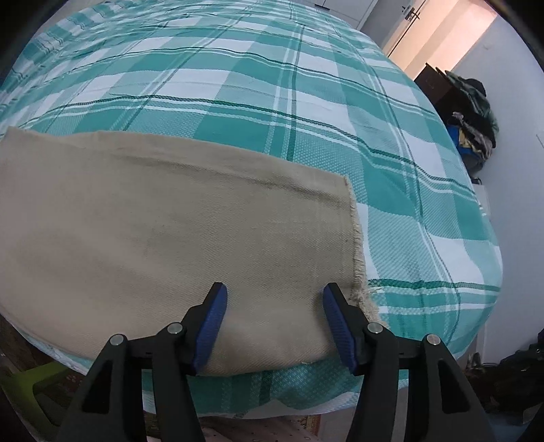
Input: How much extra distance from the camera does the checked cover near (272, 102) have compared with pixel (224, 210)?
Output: The checked cover near (272, 102) sits 8.0 centimetres further back.
